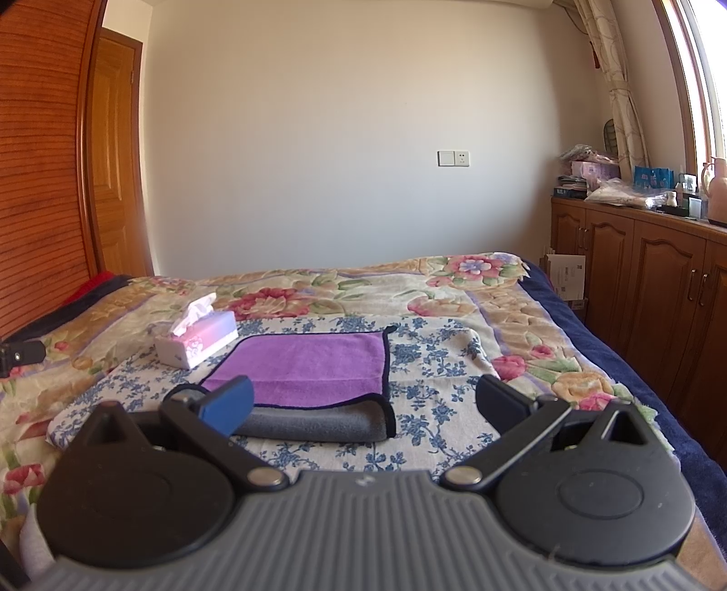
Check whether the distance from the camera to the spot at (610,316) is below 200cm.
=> Yes
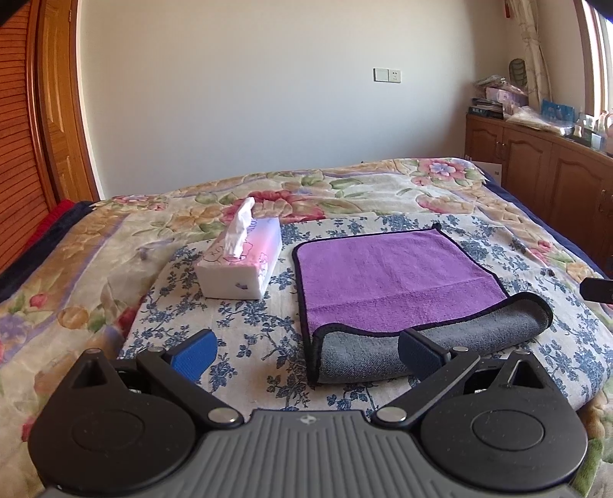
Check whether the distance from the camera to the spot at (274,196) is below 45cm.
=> No
